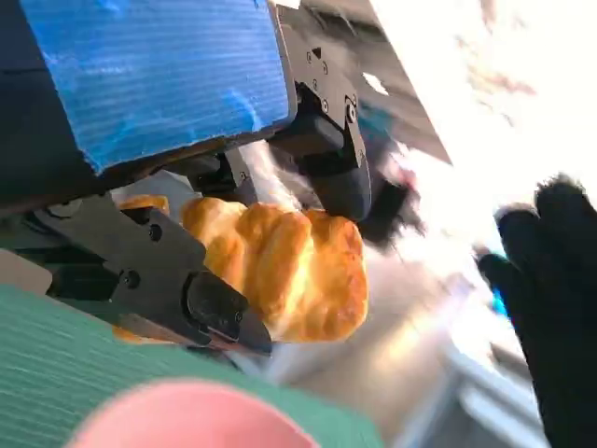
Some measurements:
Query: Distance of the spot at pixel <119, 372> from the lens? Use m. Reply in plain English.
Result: The z-distance from the camera to the spot at pixel <119, 372> is 0.382 metres.
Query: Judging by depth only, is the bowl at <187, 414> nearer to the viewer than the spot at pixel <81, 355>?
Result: Yes.
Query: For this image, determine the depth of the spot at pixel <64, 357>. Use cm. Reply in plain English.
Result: Relative to the camera, the spot at pixel <64, 357> sits at a depth of 36.4 centimetres.
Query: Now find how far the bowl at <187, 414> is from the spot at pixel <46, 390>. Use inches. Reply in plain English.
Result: The distance of the spot at pixel <46, 390> from the bowl at <187, 414> is about 5.7 inches.
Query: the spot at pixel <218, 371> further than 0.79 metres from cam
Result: No.
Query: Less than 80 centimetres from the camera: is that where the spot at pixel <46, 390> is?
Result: Yes.
